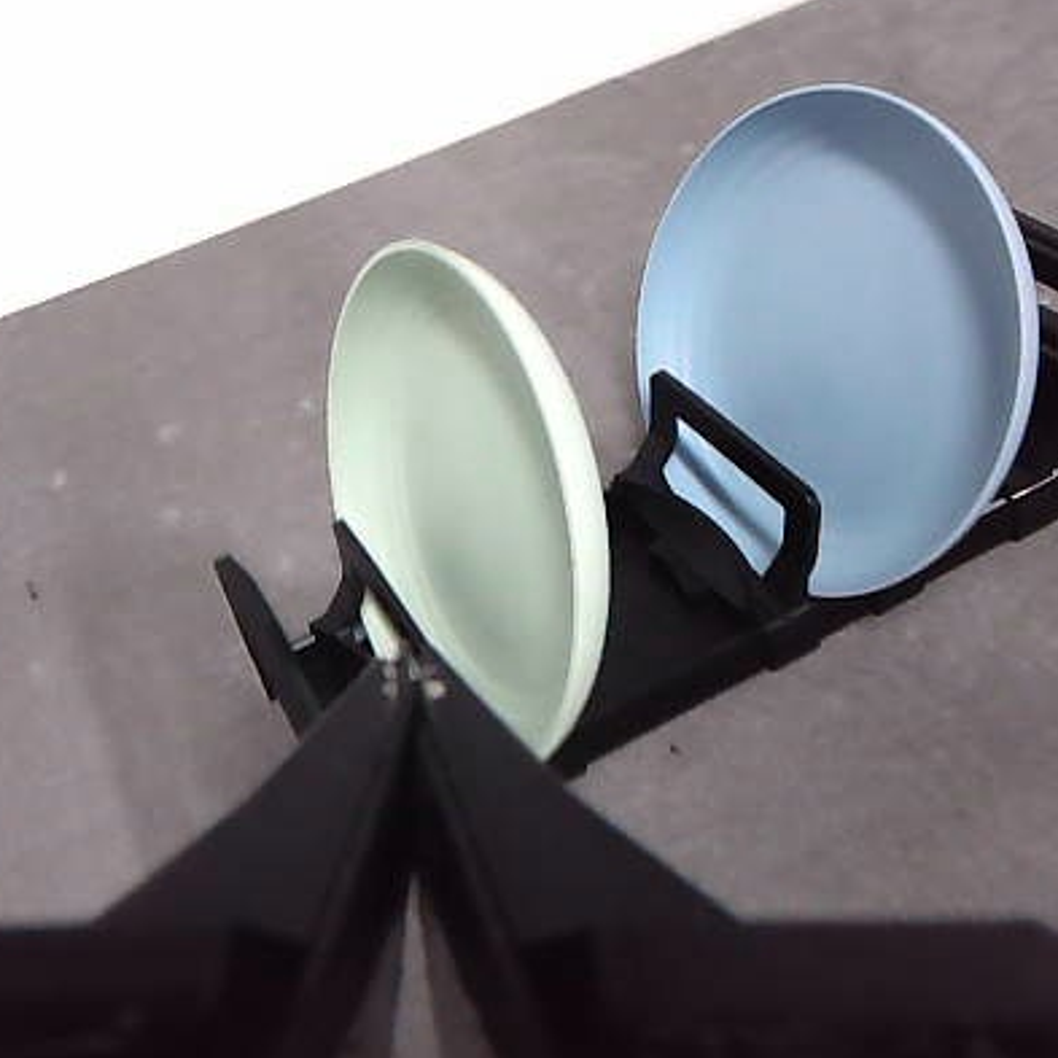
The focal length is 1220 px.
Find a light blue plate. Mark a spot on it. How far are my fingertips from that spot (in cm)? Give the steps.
Where the fingertips would meet: at (410, 689), depth ≈ 13.3 cm
Light blue plate: at (835, 281), depth ≈ 49.7 cm
Ahead = object depth - fingertip depth = 49.7 - 13.3 = 36.4 cm
Right of the fingertips ≈ 17.2 cm
Down from the fingertips ≈ -9.3 cm
Distance = √(ahead² + right² + down²) = √(36.4² + 17.2² + (-9.3)²) = 41.3 cm
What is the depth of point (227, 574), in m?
0.497
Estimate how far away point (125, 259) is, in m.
0.836
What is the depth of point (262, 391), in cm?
70.0
